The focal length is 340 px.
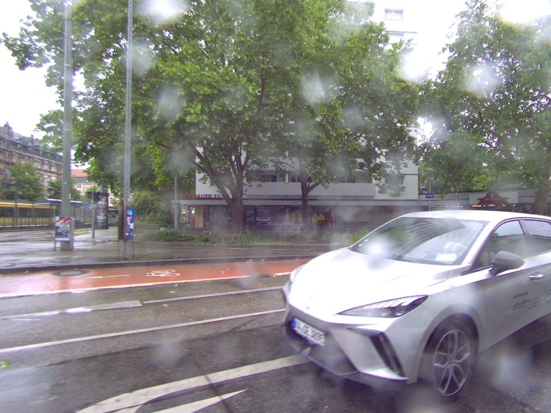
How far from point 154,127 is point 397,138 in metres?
20.3

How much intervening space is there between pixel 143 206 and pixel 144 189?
2044mm

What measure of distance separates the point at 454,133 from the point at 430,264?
23.1m

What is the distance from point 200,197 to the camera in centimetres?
3665

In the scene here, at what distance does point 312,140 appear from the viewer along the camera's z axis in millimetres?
23048

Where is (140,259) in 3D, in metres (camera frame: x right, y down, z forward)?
(-3.91, 1.48, 10.03)

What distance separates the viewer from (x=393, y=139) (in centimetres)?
2870

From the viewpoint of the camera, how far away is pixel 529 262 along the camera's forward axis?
3.44m

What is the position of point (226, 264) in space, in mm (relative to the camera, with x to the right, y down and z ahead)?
(-1499, 1709, 10423)

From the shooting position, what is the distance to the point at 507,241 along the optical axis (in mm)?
3611

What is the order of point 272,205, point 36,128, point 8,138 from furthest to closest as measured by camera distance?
1. point 8,138
2. point 272,205
3. point 36,128

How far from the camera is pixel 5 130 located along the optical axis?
70.9 m

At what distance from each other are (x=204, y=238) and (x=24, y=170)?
6758 centimetres

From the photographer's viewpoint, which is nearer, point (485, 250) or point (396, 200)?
point (485, 250)

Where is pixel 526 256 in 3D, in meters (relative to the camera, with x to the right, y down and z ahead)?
(2.62, 0.50, 3.47)

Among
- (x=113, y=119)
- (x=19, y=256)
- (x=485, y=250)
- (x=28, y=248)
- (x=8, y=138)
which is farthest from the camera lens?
(x=8, y=138)

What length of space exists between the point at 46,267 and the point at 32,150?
86710 mm

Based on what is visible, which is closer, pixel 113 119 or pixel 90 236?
pixel 113 119

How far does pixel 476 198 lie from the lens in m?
33.4

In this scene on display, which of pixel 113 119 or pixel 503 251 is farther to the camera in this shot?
pixel 113 119

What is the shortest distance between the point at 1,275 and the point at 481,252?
9.82m

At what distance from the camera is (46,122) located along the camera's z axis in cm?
2368

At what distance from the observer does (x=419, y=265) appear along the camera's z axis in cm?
308
